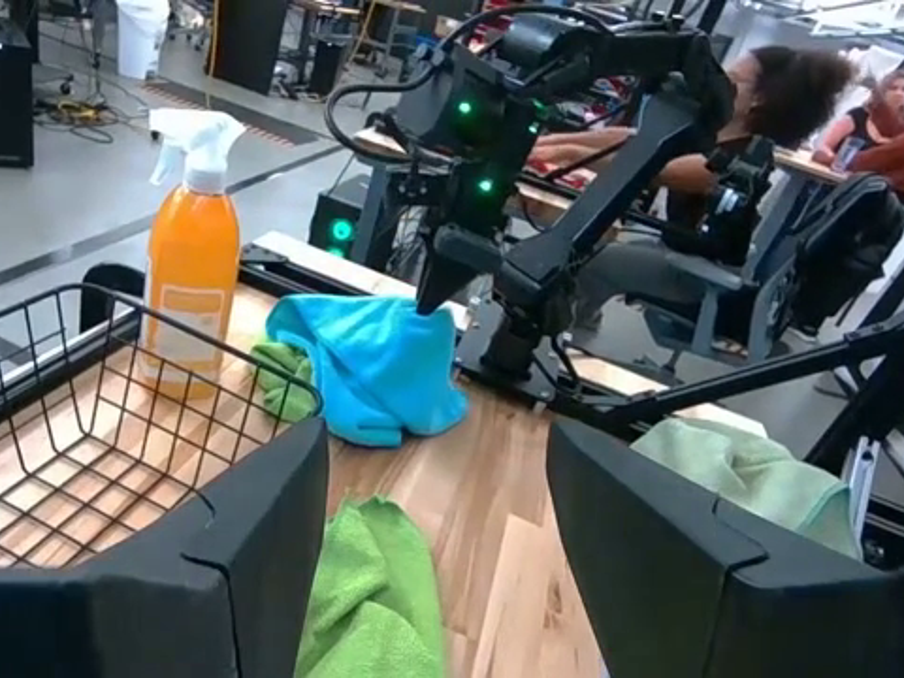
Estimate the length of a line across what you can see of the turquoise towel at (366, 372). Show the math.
Real size ≈ 15.3 cm
Edges: (366, 298), (366, 445)
Apparent size = 445 - 298 = 147 px
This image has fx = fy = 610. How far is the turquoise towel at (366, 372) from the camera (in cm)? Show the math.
Depth = focal length × real size / apparent size = 610 × 15.3 / 147 = 63.5 cm
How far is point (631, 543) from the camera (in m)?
0.08
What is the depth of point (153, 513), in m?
0.46
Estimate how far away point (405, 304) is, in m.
0.61
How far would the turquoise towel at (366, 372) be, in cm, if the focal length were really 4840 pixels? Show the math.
Depth = focal length × real size / apparent size = 4840 × 15.3 / 147 = 503.8 cm
